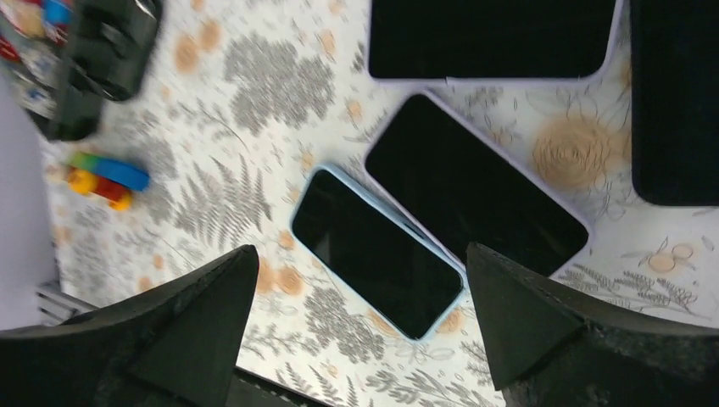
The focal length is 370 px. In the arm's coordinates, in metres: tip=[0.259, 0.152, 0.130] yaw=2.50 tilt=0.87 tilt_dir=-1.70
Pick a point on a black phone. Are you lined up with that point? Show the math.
Black phone: pixel (458, 188)
Where the gripper would land, going straight down: (448, 213)
Offset right in the picture ≈ 0.006 m
Offset up in the picture ≈ 0.017 m
Picture right, in the arm's axes = (cos(yaw), sin(yaw)) = (cos(2.50), sin(2.50)) = (-0.801, 0.598)
Picture up, in the arm's axes = (-sin(yaw), cos(yaw)) = (-0.598, -0.801)
Move = offset right · picture right + offset up · picture up = 0.006 · (-0.801, 0.598) + 0.017 · (-0.598, -0.801) = (-0.015, -0.010) m
New position = tip + move = (0.259, 0.152) + (-0.015, -0.010) = (0.244, 0.142) m
Distance to move = √((-0.015)² + (-0.010)²) = 0.018 m
Lined up (within 0.02 m)? 0.018 < 0.02, so yes
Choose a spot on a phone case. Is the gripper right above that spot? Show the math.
Phone case: pixel (398, 220)
Where the gripper would land, going straight down: (448, 213)
Offset right in the picture ≈ -0.038 m
Offset up in the picture ≈ -0.008 m
Picture right, in the arm's axes = (cos(yaw), sin(yaw)) = (cos(2.50), sin(2.50)) = (-0.801, 0.598)
Picture up, in the arm's axes = (-sin(yaw), cos(yaw)) = (-0.598, -0.801)
Move = offset right · picture right + offset up · picture up = -0.038 · (-0.801, 0.598) + (-0.008) · (-0.598, -0.801) = (0.035, -0.016) m
New position = tip + move = (0.259, 0.152) + (0.035, -0.016) = (0.294, 0.136) m
Distance to move = √(0.035² + (-0.016)²) = 0.038 m
Lined up (within 0.02 m)? 0.038 ≥ 0.02, so no
